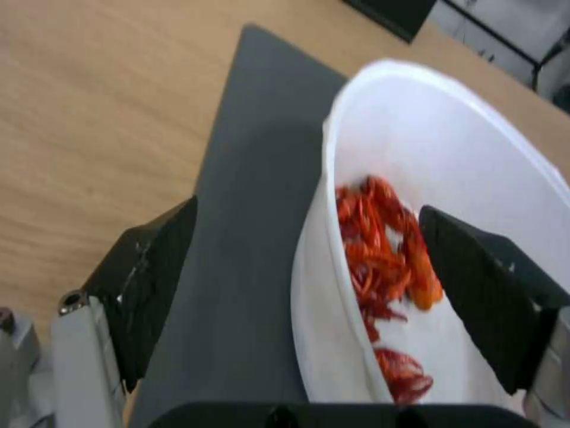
The point at 115,184 further away than the point at 243,150? -> no
Find which of the point at 137,131 and the point at 327,264 lies farther from the camera. -> the point at 137,131
Camera distance of the point at 42,210 (inches)? -> 6.7 in
Please report the distance between the lens and the point at 59,380. Give it in inches. -> 2.4 in
